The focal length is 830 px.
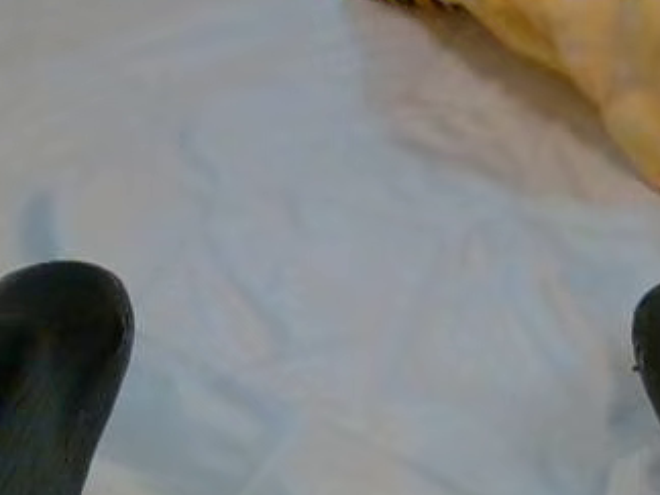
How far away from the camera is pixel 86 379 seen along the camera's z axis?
0.089 metres

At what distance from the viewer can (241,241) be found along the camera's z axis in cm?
40.0

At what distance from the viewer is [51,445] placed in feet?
0.260

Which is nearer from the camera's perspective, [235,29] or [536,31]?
[536,31]

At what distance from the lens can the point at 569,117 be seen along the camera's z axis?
0.435 m

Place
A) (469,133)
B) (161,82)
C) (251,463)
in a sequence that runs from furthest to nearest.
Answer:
(161,82) > (469,133) > (251,463)

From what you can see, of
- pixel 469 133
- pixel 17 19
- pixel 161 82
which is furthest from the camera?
pixel 17 19

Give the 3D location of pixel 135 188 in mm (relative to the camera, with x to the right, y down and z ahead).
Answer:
(-104, -32, 443)

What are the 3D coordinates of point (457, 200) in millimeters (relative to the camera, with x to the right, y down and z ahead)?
(61, -23, 402)

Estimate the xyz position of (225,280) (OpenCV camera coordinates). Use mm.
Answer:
(-48, 15, 381)

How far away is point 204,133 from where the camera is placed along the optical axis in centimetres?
47.6

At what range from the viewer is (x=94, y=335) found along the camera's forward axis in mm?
92

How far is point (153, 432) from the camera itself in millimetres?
313

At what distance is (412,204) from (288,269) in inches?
2.77

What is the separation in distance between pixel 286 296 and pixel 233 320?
0.026m

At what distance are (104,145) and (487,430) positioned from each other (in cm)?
28.5

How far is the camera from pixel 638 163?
38.5cm

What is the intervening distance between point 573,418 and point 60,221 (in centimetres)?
27.1

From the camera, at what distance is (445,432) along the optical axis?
307mm

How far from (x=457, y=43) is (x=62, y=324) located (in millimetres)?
455

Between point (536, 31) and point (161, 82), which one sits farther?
point (161, 82)
